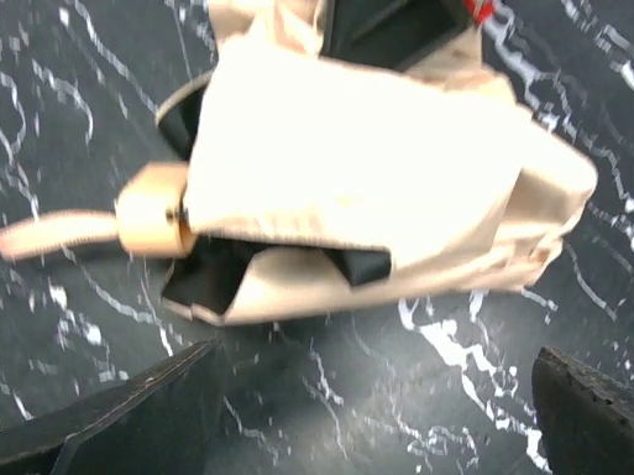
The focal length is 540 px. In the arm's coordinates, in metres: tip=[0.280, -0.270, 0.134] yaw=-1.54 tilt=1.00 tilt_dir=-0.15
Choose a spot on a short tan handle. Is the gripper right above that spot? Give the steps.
Short tan handle: at (147, 225)
Where the gripper would land: (314, 351)
Gap right in the picture ≈ -0.071 m
Gap up in the picture ≈ 0.047 m
Picture right, in the arm's axes = (cos(yaw), sin(yaw)) = (cos(-1.54), sin(-1.54)) = (0.031, -1.000)
Picture up, in the arm's axes = (-sin(yaw), cos(yaw)) = (1.000, 0.031)
Move = gap right · picture right + gap up · picture up = -0.071 · (0.031, -1.000) + 0.047 · (1.000, 0.031) = (0.045, 0.072) m
New position = tip + move = (0.280, -0.270) + (0.045, 0.072) = (0.325, -0.198) m
Distance to move = √(0.045² + 0.072²) = 0.085 m
Lined up (within 0.02 m)? 0.085 ≥ 0.02, so no
